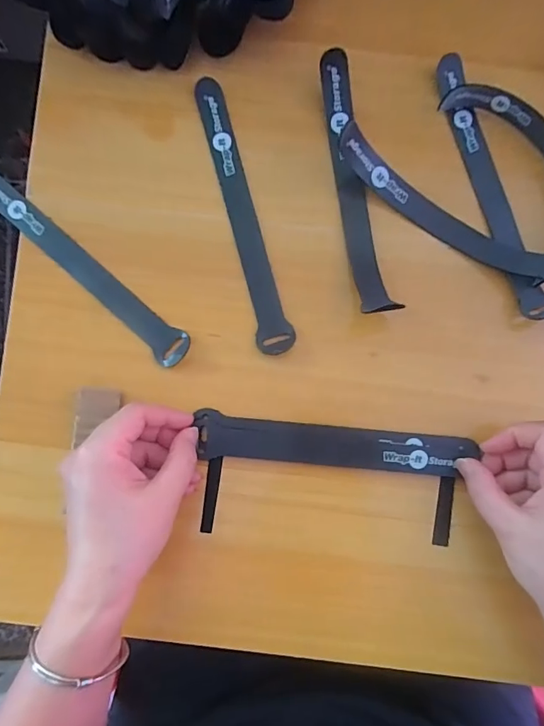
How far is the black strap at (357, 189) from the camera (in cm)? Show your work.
Endpoints: (323, 53), (382, 312)
Actual size: about 18.8 cm
Size in the image = sqrt((382 - 323)^2 + (312 - 53)^2) = 266 px
Focal length: about 450 px
Distance = focal length * actual size / size in the image = 450 * 18.8 / 266 = 31.8 cm
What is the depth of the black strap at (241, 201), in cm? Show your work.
Endpoints: (211, 77), (279, 355)
Actual size: about 20.5 cm
Size in the image = sqrt((279 - 211)^2 + (355 - 77)^2) = 286 px
Distance = focal length * actual size / size in the image = 450 * 20.5 / 286 = 32.3 cm
